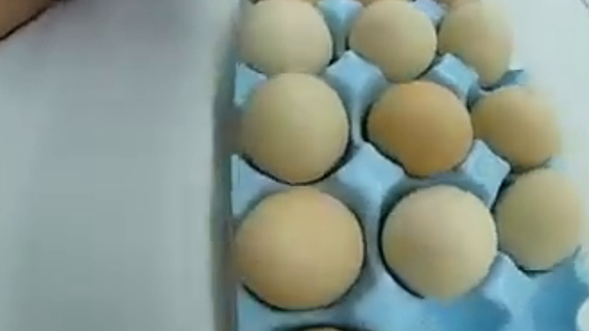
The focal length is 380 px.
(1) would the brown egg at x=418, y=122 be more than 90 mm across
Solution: nope
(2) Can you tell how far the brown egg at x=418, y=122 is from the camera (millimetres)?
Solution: 135 mm
